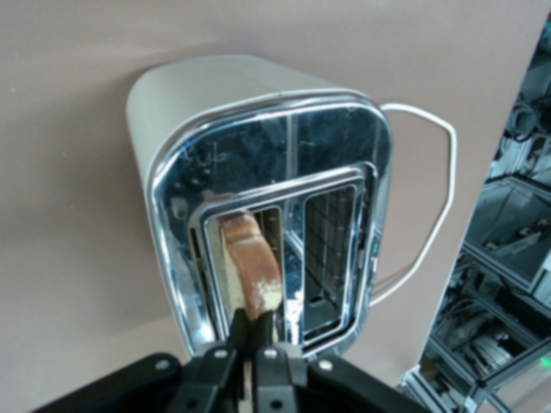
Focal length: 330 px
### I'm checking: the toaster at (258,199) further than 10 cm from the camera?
Yes.

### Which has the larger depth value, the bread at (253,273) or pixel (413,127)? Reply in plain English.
That would be pixel (413,127).

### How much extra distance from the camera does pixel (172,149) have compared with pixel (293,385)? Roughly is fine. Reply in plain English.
The gap is 5 cm.

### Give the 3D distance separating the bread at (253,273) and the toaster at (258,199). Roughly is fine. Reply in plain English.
Around 4 cm.

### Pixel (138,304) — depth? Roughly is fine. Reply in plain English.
40 cm from the camera.

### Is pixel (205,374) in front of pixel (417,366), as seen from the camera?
Yes.

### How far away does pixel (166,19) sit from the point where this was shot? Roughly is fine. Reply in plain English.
Approximately 27 cm.

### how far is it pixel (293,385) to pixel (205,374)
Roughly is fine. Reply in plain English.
~3 cm

